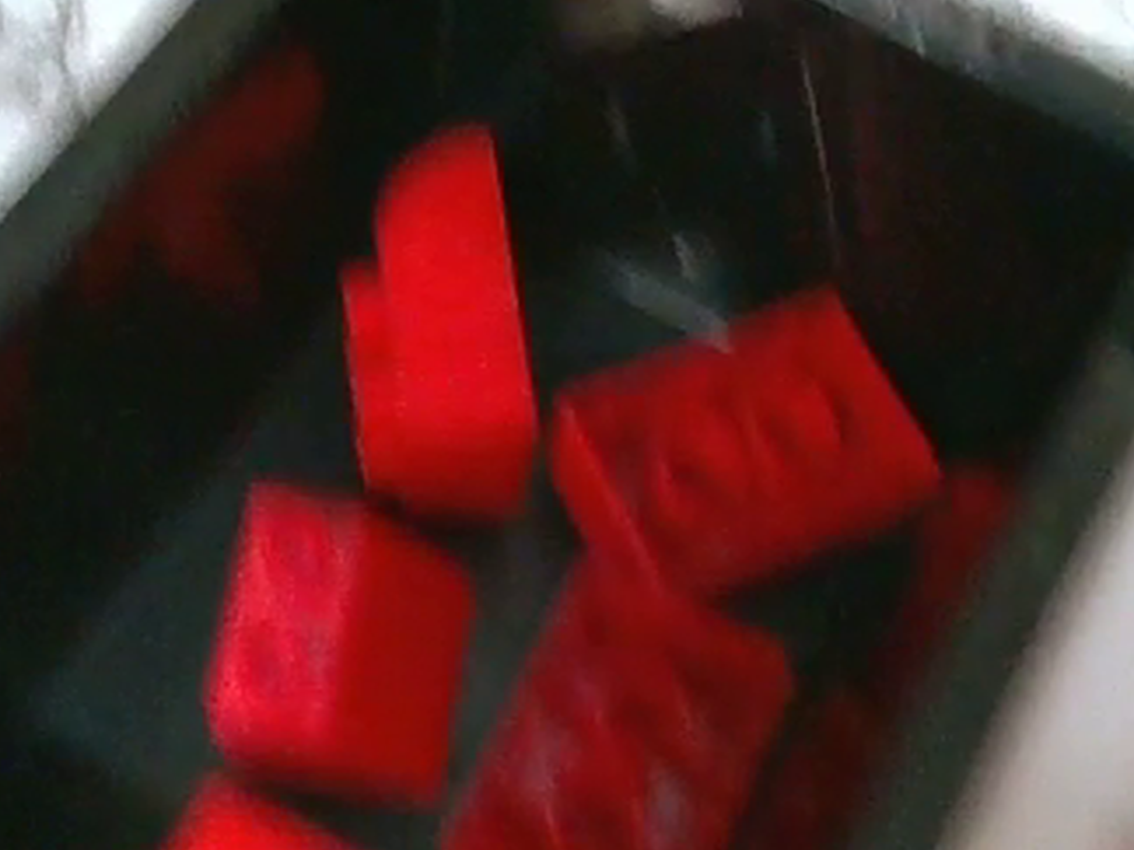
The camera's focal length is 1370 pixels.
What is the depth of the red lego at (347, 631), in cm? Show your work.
Physical size ≈ 3.7 cm
Opposite edges: (315, 784), (371, 517)
Apparent size = √((371 − 315)² + (784 − 517)²) = 273 px
Distance = focal length × physical size / apparent size = 1370 × 3.7 / 273 = 18.6 cm
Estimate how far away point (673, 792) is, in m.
0.184
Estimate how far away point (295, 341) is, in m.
0.224
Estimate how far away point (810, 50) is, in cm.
17.3
